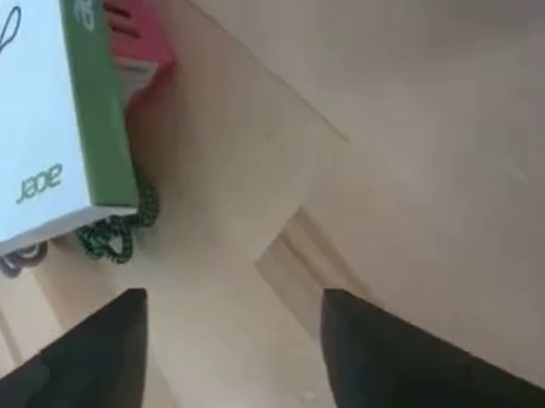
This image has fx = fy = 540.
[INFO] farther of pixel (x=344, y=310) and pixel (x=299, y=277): Pixel (x=299, y=277)
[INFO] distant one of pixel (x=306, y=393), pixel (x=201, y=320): Pixel (x=201, y=320)
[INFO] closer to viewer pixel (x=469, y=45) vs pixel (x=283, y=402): Pixel (x=469, y=45)
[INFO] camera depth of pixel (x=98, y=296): 8 inches
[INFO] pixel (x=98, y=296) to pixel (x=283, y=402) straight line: 3 inches
